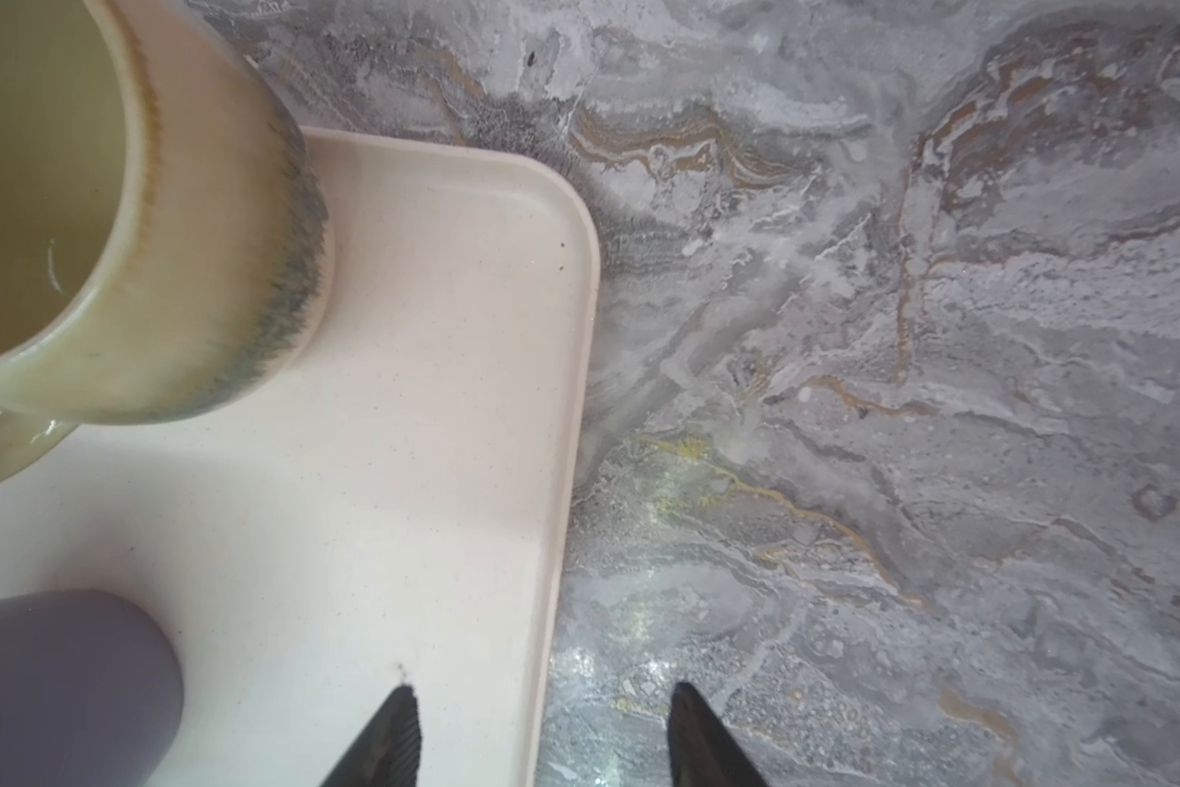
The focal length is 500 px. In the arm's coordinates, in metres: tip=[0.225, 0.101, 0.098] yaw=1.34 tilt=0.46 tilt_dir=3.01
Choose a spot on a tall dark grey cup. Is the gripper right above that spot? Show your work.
Tall dark grey cup: at (4, 712)
Going straight down, the gripper lands at: (544, 588)
Gap right in the picture ~ -0.141 m
Gap up in the picture ~ -0.020 m
Picture right, in the arm's axes = (cos(yaw), sin(yaw)) = (cos(1.34), sin(1.34)) = (0.229, 0.973)
Picture up, in the arm's axes = (-sin(yaw), cos(yaw)) = (-0.973, 0.229)
Move = gap right * picture right + gap up * picture up = -0.141 * (0.229, 0.973) + (-0.020) * (-0.973, 0.229) = (-0.013, -0.142) m
Goal = tip + move = (0.225, 0.101) + (-0.013, -0.142) = (0.212, -0.041) m
Length of the move = sqrt((-0.013)**2 + (-0.142)**2) = 0.143 m
Lined up (within 0.02 m)? 0.143 >= 0.02, so no
